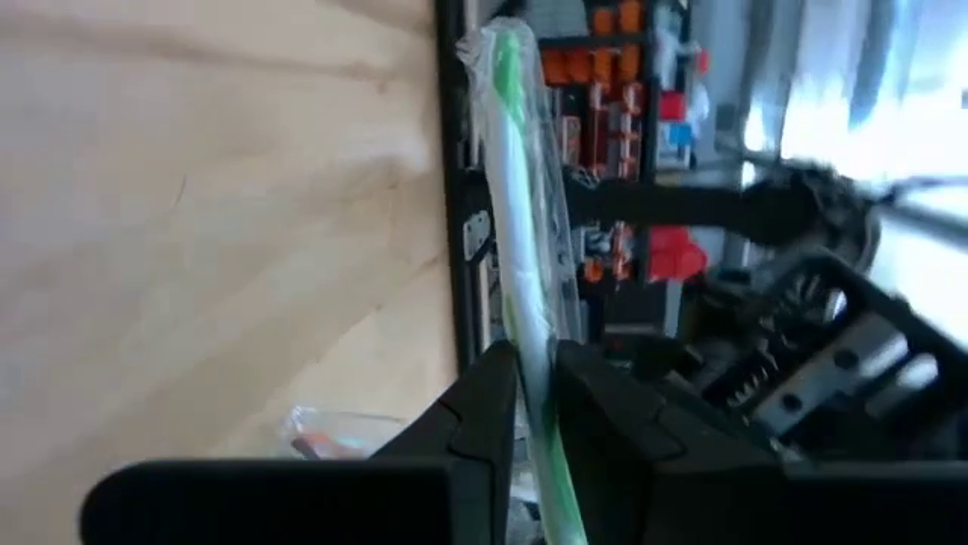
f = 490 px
Question: The green handle near (528, 364): nearer than 2cm to the end effector's fingertips?
Answer: yes

